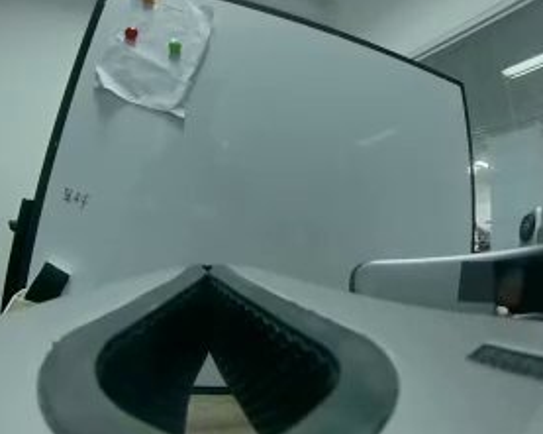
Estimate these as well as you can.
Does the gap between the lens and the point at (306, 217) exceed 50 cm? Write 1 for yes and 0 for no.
1
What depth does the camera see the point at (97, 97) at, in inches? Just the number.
18.6
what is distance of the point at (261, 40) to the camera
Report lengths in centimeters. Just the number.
61.5
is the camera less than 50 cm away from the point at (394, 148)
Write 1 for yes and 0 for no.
0
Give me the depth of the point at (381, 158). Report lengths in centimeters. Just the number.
76.0
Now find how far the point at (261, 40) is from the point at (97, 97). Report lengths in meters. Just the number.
0.405
